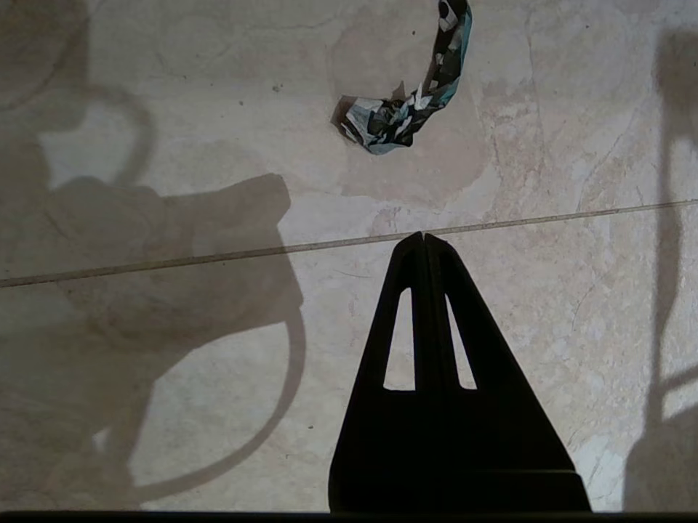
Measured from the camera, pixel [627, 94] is 25 centimetres away.
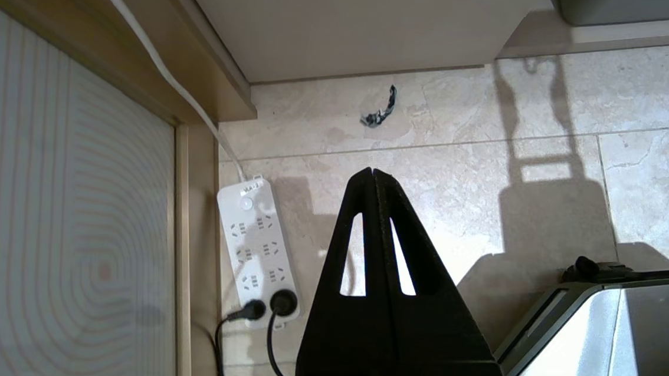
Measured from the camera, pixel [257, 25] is 47 centimetres away.
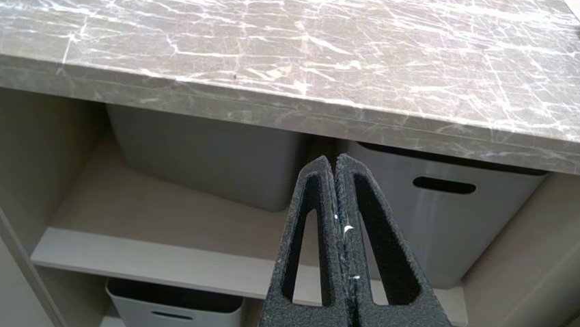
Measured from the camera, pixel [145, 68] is 35 centimetres away.
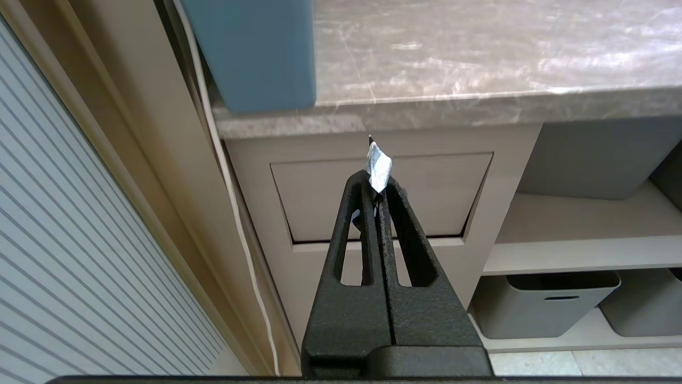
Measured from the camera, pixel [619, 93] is 34 centimetres away.
